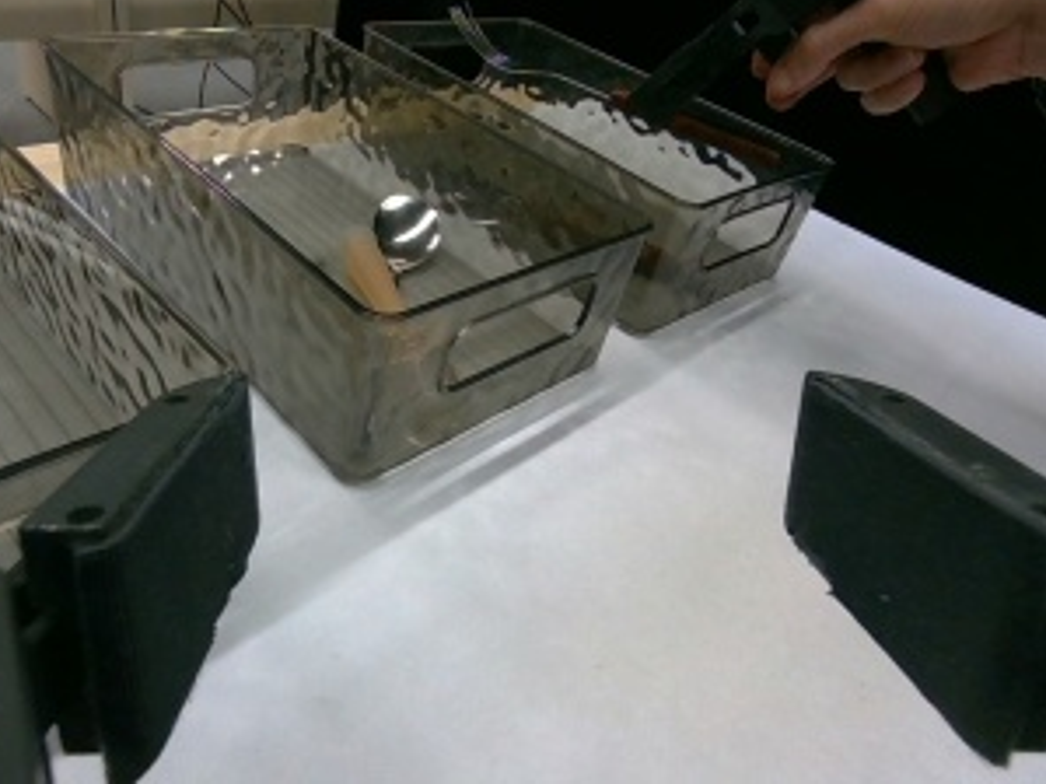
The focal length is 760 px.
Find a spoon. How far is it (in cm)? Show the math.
Pixel: (407, 218)
Edge pixels: (399, 198), (415, 262)
Size in pixels = √((415 - 399)² + (262 - 198)²) = 66 px
Physical size ≈ 3.3 cm
Distance = focal length × physical size / size in pixels = 760 × 3.3 / 66 = 38.0 cm
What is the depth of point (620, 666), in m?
0.238
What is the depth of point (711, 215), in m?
0.357
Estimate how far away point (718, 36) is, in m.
0.363
